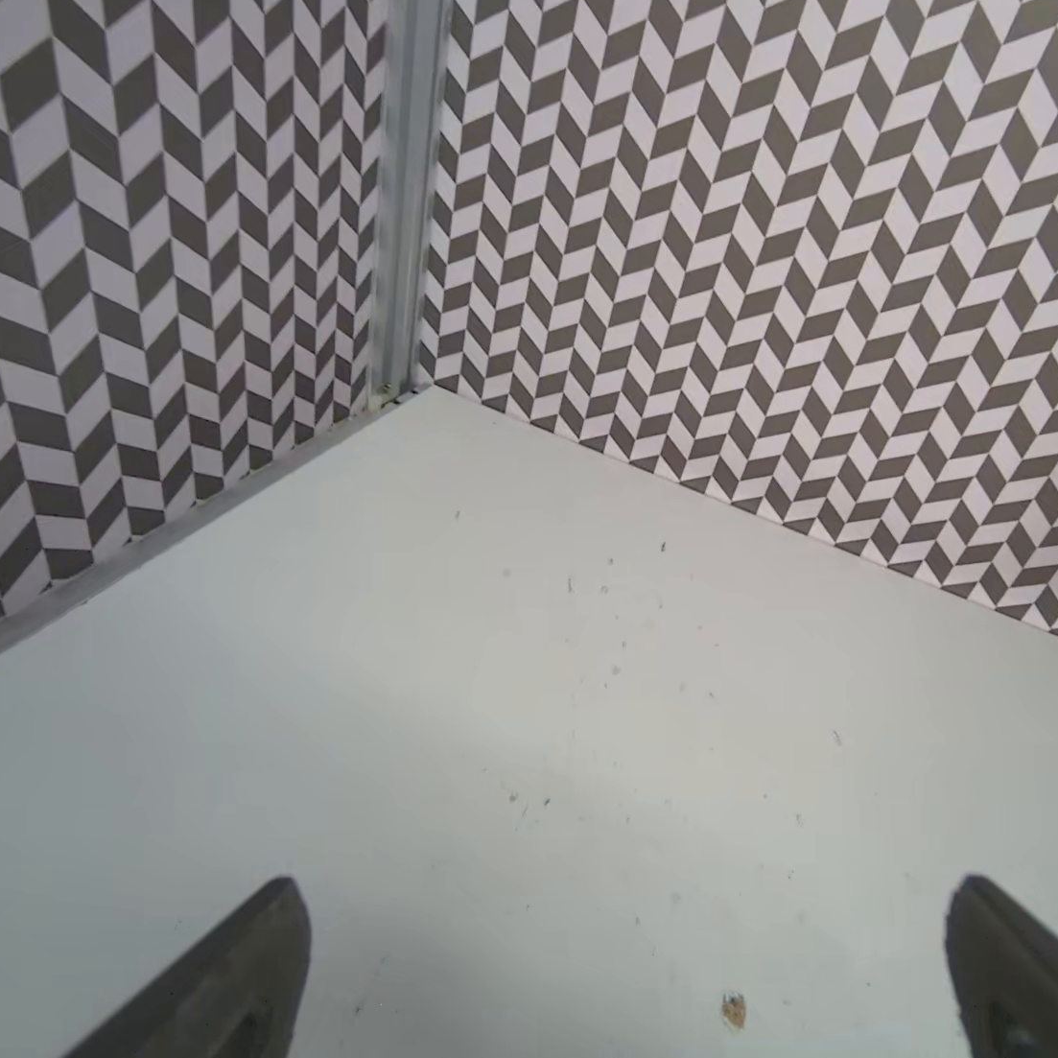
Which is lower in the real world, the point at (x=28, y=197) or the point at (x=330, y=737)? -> point at (x=330, y=737)
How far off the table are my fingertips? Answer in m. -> 0.157
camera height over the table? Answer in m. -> 0.249
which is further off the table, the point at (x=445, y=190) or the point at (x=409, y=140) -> point at (x=409, y=140)
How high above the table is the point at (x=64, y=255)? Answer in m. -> 0.115
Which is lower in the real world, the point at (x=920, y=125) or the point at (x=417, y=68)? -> point at (x=417, y=68)
